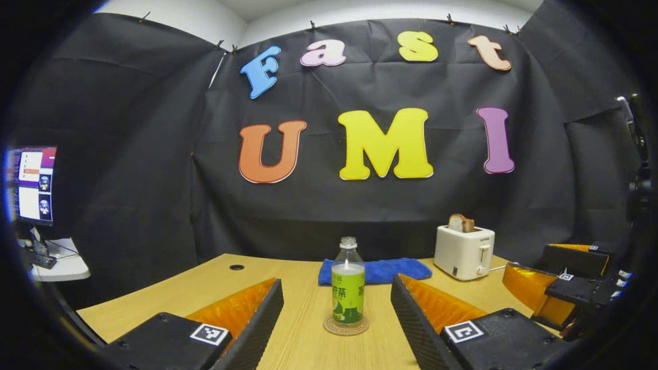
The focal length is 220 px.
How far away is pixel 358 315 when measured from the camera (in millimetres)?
306

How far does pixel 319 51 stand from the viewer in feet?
2.83

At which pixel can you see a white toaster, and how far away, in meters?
[464, 251], 0.447 meters

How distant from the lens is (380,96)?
75.2 centimetres

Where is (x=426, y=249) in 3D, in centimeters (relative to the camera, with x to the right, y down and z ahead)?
(33.2, 24.9, 65.8)

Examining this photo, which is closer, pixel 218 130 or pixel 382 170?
pixel 382 170

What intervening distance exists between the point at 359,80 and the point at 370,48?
23.1 centimetres

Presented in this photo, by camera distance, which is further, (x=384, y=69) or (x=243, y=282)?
(x=384, y=69)

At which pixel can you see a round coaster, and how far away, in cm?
(346, 326), 30.7 cm

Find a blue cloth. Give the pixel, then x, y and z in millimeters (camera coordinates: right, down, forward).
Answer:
(376, 271), at (131, 273, 551)

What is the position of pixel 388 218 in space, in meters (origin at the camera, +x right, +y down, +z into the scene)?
(0.191, 0.123, 0.671)

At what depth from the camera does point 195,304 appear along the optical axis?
34.3 cm

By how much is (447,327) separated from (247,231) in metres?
0.79

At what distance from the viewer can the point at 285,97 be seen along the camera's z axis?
85.5 cm

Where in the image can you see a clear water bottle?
[348, 288]

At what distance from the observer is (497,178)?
0.64 m

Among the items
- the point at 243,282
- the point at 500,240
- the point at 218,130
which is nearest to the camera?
the point at 243,282

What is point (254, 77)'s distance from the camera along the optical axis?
36.63 inches

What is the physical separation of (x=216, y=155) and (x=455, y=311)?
37.40 inches

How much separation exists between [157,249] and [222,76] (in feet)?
3.40

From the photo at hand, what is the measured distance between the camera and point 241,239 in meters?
0.77

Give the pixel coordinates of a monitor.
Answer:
(33, 185)
